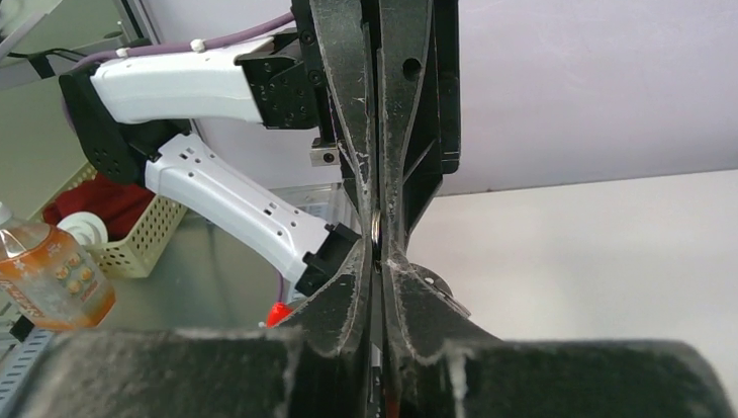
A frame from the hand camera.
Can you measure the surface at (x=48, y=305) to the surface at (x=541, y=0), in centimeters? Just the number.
77
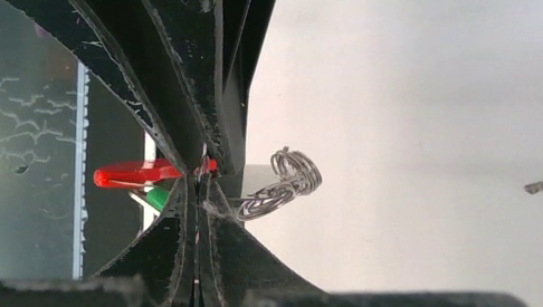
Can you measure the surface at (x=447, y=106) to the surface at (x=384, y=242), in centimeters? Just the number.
13
